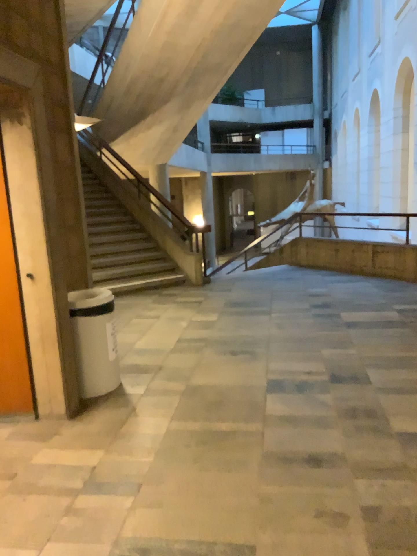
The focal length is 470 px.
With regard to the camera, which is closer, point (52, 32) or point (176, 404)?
point (176, 404)

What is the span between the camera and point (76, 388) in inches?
128

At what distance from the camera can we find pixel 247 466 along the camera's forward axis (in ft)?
8.08

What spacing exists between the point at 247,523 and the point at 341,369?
184cm

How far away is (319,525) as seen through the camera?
79.4 inches

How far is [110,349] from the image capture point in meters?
3.53

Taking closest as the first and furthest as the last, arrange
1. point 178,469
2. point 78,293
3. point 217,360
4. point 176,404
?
point 178,469, point 176,404, point 78,293, point 217,360

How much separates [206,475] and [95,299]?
61.9 inches

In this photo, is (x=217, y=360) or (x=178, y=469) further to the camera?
(x=217, y=360)

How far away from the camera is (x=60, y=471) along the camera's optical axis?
2.53 metres

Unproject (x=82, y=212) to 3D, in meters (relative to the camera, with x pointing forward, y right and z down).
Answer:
(4.03, -1.08, -0.51)

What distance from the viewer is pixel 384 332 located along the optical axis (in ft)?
14.5

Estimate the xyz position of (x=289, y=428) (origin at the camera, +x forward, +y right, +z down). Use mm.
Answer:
(2822, 491, 942)

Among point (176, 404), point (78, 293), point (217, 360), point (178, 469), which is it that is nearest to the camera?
point (178, 469)

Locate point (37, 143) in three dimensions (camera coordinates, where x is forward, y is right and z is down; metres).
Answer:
(2.84, -1.04, -0.78)

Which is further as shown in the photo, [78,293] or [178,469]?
[78,293]

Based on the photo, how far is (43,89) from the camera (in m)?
2.86

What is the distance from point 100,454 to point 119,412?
511mm

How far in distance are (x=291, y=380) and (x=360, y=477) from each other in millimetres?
1206

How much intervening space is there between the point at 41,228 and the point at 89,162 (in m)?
1.81

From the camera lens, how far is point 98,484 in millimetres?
2393

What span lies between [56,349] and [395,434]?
213 cm

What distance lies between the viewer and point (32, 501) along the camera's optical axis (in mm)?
2283
